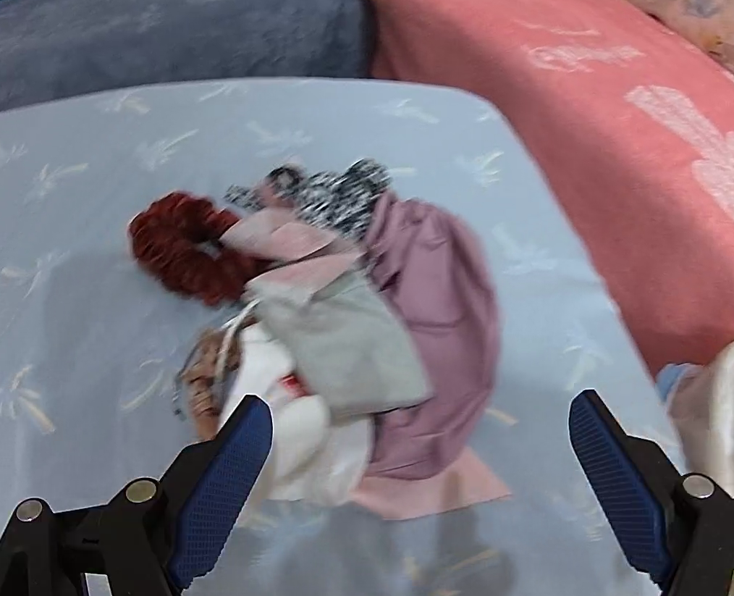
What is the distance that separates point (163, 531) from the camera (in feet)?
0.232

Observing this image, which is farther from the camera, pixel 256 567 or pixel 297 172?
pixel 297 172

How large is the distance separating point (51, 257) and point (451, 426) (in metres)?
0.263

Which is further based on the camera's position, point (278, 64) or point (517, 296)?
point (278, 64)

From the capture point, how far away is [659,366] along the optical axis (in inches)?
15.74

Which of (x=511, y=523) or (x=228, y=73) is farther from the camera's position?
(x=228, y=73)

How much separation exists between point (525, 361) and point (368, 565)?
0.489 feet

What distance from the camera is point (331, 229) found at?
0.234 m

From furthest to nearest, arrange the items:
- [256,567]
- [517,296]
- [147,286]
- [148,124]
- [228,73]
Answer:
[228,73] > [148,124] > [517,296] > [147,286] > [256,567]

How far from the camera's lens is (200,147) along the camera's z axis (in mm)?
304

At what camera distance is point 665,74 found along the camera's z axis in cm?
48.3

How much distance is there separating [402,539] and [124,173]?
29.4 centimetres

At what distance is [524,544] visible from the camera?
0.637ft

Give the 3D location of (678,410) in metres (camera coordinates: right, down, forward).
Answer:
(0.244, 0.094, 0.283)

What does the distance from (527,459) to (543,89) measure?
36.6 cm

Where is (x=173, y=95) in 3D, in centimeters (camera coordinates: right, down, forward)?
(-17.5, -17.3, 33.5)

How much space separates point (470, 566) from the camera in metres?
0.186

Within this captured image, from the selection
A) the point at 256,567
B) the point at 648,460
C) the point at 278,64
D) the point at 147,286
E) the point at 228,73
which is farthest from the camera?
the point at 278,64

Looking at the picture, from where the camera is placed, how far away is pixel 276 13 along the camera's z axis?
50.7 cm

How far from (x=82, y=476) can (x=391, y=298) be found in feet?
0.639

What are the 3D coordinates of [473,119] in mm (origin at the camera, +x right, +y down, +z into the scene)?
(97, -167, 385)

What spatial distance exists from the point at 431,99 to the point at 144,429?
363mm

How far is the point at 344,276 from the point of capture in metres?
0.232
